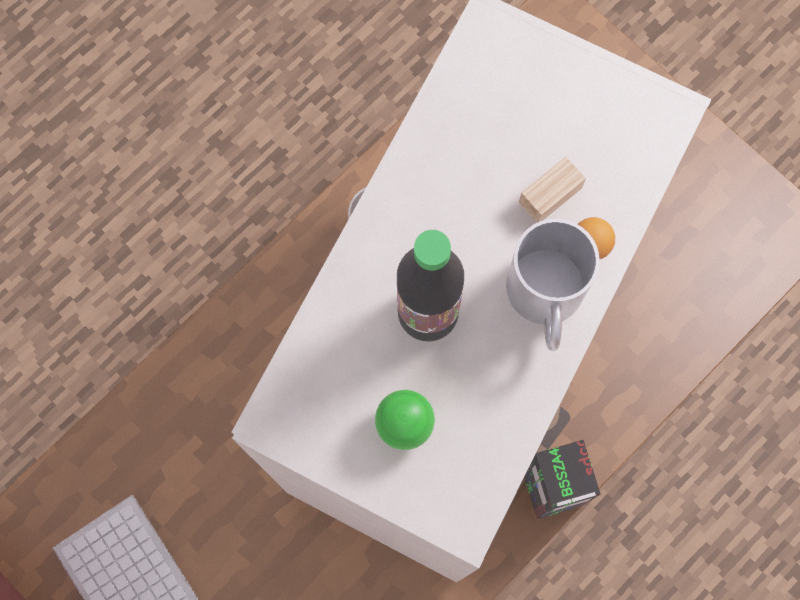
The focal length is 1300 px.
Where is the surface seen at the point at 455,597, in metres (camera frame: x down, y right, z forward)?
(0.410, 0.076, 1.784)

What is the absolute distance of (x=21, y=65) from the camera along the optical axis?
275.9cm

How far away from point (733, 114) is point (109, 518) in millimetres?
1600

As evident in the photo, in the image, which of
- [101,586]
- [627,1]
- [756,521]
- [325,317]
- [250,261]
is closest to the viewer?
[325,317]

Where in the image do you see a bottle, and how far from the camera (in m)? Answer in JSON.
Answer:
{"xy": [429, 287], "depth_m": 1.103}

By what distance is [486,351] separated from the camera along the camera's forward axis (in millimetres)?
1263

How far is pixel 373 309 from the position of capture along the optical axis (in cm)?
127.3

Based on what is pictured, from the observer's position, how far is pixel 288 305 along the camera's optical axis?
1.883 metres

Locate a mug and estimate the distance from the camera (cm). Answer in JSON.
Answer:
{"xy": [552, 272], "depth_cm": 127.7}

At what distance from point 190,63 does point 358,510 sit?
1.657 metres

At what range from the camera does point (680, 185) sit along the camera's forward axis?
1.922 m

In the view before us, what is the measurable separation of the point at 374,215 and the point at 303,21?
1.580 m

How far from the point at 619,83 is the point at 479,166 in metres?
0.170

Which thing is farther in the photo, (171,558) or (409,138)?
(171,558)

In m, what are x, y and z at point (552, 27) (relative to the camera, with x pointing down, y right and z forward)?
(-0.282, 0.158, 1.342)

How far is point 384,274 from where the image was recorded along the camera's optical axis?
1.281 metres

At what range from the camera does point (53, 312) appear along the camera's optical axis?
2632 millimetres

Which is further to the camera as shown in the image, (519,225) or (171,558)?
(171,558)

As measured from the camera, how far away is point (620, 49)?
6.474ft
